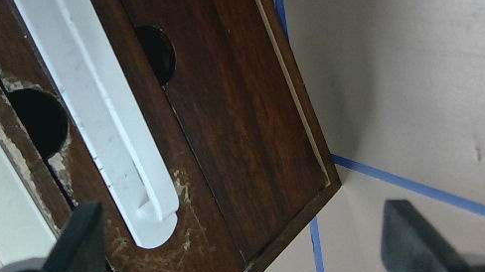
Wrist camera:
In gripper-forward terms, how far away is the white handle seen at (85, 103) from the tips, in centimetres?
Around 7.9 centimetres to go.

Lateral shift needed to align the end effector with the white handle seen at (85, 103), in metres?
It's 0.075 metres to the left.

